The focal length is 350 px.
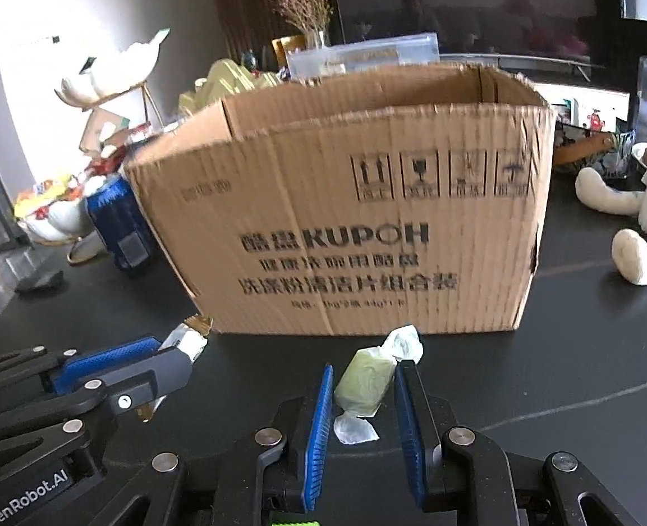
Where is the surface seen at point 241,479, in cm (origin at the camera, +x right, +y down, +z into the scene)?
(-1.9, 4.6, 6.3)

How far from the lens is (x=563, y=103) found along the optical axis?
1.195 ft

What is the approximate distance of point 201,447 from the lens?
0.632ft

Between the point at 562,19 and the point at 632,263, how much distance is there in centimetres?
157.6

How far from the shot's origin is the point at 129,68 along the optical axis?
0.413 meters

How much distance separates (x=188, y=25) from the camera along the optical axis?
2.646 m

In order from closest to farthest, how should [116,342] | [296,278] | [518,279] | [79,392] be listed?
1. [79,392]
2. [518,279]
3. [296,278]
4. [116,342]

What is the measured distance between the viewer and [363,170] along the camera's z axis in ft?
0.506

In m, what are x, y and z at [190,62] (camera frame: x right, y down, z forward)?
(-1.351, -1.947, 2.800)

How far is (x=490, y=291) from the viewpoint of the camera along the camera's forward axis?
0.186 meters

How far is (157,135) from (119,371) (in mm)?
323

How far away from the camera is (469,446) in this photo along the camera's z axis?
6.8 cm

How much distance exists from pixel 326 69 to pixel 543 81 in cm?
112.4

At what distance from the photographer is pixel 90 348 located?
0.967 feet

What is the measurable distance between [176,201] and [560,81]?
4.810 ft

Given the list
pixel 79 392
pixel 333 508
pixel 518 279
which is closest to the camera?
pixel 79 392

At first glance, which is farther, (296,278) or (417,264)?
(296,278)

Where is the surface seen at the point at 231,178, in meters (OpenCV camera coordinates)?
(-0.048, -0.043, 0.171)

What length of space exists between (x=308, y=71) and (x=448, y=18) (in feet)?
4.070

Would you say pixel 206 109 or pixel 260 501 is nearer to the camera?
pixel 260 501

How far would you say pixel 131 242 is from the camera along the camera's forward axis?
36.5 cm

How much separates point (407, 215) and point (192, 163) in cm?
11.4

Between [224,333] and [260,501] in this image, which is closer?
[260,501]
